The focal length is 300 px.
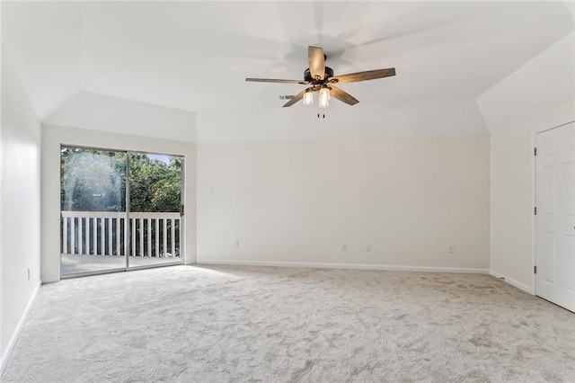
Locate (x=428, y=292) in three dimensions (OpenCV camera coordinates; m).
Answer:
(1.82, 1.31, 3.82)

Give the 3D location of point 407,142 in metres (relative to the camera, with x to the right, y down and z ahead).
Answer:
(2.05, -0.84, 5.06)

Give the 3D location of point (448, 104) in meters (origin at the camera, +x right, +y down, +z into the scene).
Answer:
(2.42, -1.30, 4.44)

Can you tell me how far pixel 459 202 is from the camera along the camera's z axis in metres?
4.90

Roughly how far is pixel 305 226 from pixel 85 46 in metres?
3.93

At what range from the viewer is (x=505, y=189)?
14.4 ft

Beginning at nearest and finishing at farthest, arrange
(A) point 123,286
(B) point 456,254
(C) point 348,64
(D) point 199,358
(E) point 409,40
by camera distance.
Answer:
(D) point 199,358 < (E) point 409,40 < (C) point 348,64 < (A) point 123,286 < (B) point 456,254

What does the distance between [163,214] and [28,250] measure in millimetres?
2093

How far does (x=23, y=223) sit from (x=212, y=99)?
268 cm

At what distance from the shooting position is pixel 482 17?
2.36 m

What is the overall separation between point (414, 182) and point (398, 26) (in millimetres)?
3095

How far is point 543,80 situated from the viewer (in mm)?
3207

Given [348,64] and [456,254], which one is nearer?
[348,64]

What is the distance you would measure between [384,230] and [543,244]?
82.4 inches

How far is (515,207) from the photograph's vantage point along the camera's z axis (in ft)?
13.7

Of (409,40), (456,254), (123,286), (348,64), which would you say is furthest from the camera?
(456,254)

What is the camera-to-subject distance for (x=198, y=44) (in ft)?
9.30

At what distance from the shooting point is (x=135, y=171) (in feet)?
16.5

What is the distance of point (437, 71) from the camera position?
3.36 meters

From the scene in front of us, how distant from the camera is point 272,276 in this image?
15.2ft

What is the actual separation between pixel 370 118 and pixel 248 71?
7.58ft

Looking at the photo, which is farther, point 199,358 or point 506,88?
point 506,88

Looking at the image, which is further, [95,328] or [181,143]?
[181,143]
